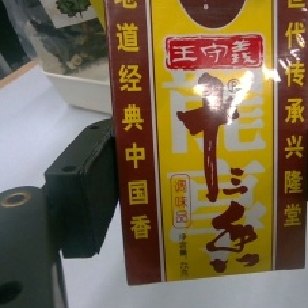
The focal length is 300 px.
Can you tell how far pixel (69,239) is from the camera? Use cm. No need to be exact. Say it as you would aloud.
Seven centimetres
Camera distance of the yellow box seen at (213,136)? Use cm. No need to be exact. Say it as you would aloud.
Nine centimetres
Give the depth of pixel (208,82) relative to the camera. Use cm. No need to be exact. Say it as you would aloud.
Eight centimetres
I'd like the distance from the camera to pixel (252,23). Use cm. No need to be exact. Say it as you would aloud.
Eight centimetres
